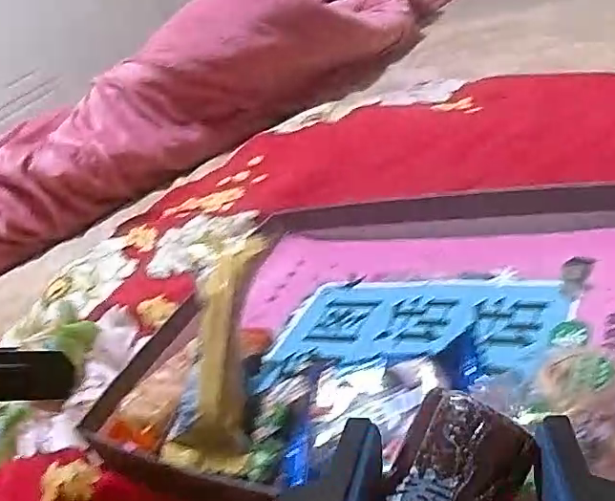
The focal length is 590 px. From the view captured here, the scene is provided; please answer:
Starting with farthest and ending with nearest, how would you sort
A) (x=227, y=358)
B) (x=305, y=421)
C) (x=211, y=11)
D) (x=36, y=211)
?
1. (x=211, y=11)
2. (x=36, y=211)
3. (x=227, y=358)
4. (x=305, y=421)

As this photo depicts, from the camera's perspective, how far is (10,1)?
2256 millimetres

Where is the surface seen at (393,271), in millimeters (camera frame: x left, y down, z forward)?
(-54, 13, 365)

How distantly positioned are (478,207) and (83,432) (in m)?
0.272

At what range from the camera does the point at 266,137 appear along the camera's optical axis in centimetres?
72.8

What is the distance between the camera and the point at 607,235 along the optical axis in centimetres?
30.1

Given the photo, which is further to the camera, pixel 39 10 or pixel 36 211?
pixel 39 10

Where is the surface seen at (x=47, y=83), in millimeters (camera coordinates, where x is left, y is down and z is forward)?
(1239, -754, 2452)

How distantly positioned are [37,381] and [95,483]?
0.103 metres

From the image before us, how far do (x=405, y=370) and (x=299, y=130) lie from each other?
541mm

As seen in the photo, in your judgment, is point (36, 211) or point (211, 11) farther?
point (211, 11)

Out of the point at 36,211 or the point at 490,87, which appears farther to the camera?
the point at 36,211

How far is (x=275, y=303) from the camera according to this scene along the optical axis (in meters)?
0.388

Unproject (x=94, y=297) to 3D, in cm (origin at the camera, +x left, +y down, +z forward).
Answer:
(18.8, 3.8, 48.7)

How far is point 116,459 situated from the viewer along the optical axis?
10.85 inches

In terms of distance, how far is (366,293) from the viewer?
0.356m

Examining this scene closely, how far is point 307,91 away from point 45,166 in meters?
0.442

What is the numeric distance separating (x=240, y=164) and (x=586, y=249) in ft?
1.494

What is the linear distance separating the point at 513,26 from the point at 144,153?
0.740m

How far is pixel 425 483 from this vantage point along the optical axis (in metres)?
0.101

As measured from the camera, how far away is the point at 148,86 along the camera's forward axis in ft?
2.761

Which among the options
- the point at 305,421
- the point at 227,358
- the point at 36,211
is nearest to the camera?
the point at 305,421

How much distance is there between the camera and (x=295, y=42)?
89.3 centimetres
